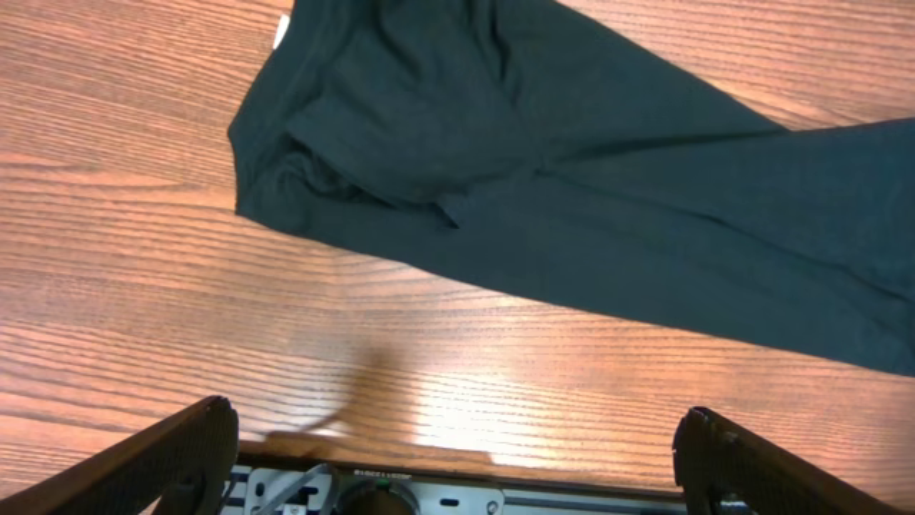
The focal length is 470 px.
required fingertip move to reach the small white label at pixel (278,37) (cm; count right and down and forward as positive) ... (-14, -7, 31)
the black cloth at pixel (472,142) approach depth from the jaw tips (cm) ... 30
the black cloth at pixel (472,142) left/right of gripper ... right
